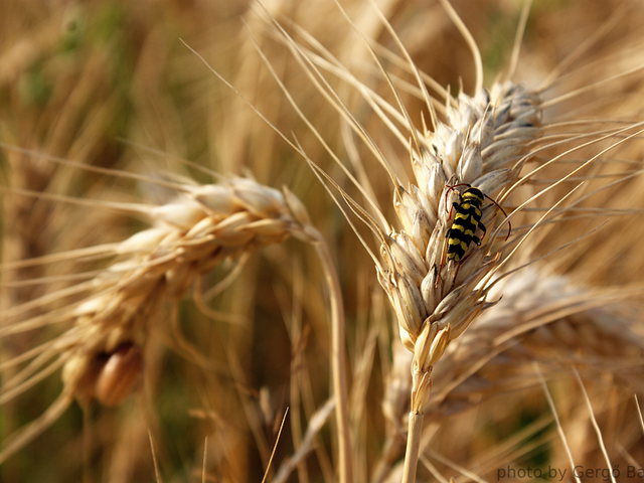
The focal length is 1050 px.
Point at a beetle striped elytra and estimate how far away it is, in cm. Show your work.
Location: (467, 221)
Edge pixels: (455, 261), (478, 188)
Size in the image = √((478 − 455)² + (261 − 188)²) = 77 px
Real size ≈ 1.1 cm
Distance = focal length × real size / size in the image = 1050 × 1.1 / 77 = 15.0 cm
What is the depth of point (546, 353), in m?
0.230
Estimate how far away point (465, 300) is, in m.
0.161
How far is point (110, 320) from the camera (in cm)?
20.8
